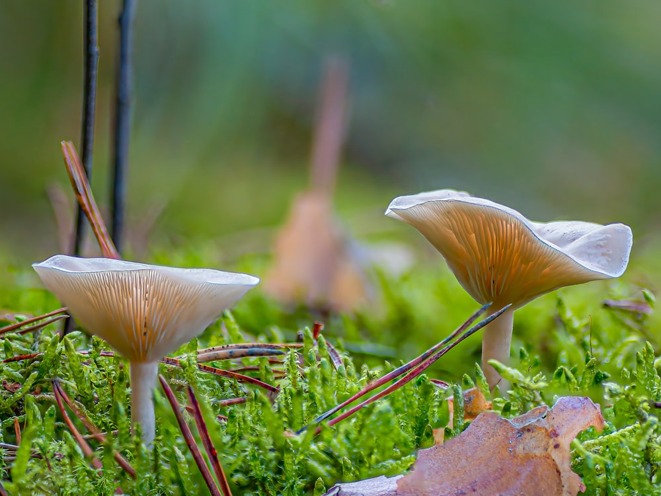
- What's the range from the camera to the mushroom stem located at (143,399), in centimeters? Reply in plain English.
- The camera is 13.5cm from the mushroom stem located at (143,399).
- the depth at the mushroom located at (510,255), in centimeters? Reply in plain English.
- The mushroom located at (510,255) sits about 14.3cm away.
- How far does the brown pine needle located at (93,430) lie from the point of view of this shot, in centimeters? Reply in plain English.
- The brown pine needle located at (93,430) sits about 14.4cm away.
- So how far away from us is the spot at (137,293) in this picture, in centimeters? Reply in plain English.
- Maybe 13.1cm.
